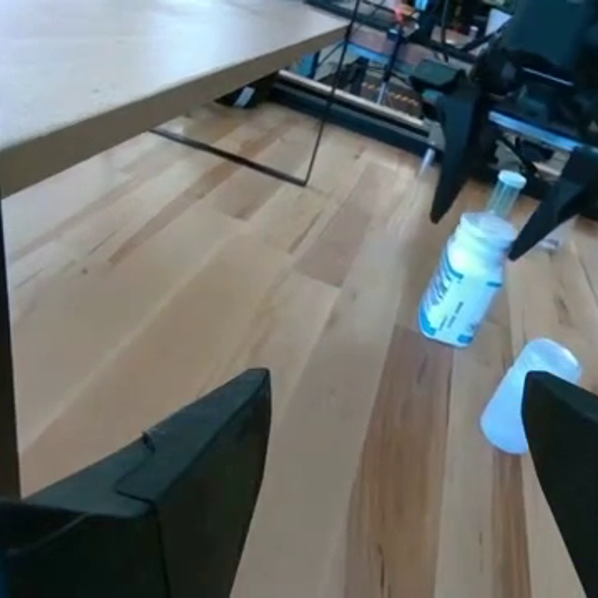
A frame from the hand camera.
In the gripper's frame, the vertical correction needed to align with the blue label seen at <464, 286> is 54 millimeters down.
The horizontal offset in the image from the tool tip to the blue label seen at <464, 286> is 57 millimeters to the right.
